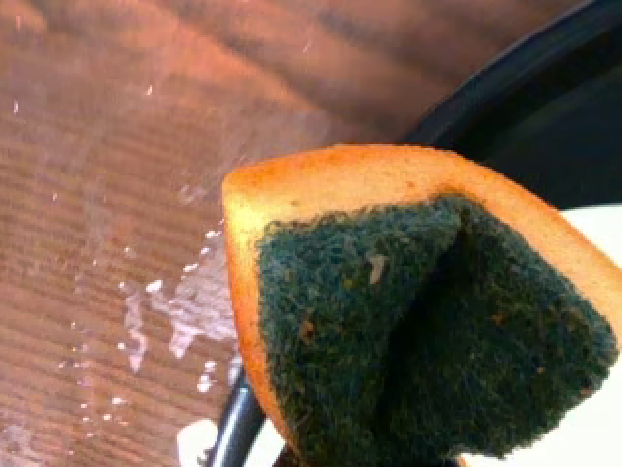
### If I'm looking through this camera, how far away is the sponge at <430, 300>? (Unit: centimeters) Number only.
7.6

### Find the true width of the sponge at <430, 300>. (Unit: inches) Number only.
1.6

